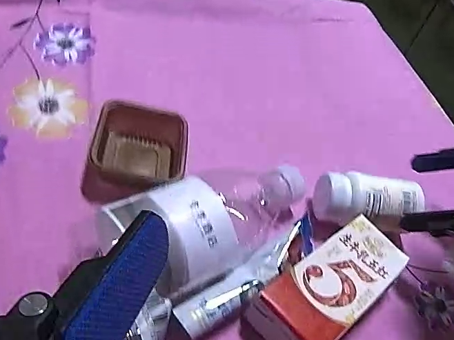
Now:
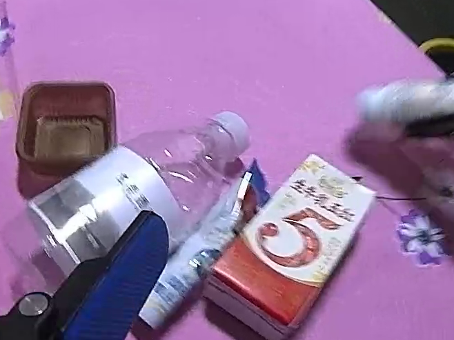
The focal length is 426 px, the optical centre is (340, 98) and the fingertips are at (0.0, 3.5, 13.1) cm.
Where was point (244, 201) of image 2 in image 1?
[291, 245]
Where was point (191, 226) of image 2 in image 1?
[242, 258]
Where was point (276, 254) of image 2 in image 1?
[317, 292]
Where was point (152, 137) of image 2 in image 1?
[219, 173]
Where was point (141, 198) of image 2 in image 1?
[207, 224]
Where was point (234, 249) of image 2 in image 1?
[282, 281]
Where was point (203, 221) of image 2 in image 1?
[253, 255]
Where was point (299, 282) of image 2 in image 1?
[333, 320]
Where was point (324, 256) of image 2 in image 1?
[357, 303]
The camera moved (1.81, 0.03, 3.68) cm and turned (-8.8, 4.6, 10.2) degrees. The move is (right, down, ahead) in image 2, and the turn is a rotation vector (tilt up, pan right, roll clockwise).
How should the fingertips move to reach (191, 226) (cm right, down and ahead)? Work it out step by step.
Match in image 1: (242, 258)
Lens distortion: too large to triangulate
Depth ≈ 22.7 cm
Right of the camera ≈ -8.6 cm
Down from the camera ≈ 7.4 cm
Offset = (right, down, depth) - fingertips = (-8.6, 7.4, 22.7) - (0.0, 3.5, 13.1) = (-8.6, 3.9, 9.6) cm
Between the fingers? no
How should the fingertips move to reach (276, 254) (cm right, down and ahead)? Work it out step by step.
Match in image 1: (317, 292)
Lens distortion: too large to triangulate
Depth ≈ 21.9 cm
Right of the camera ≈ -3.5 cm
Down from the camera ≈ 8.5 cm
Offset = (right, down, depth) - fingertips = (-3.5, 8.5, 21.9) - (0.0, 3.5, 13.1) = (-3.5, 5.0, 8.8) cm
Between the fingers? no
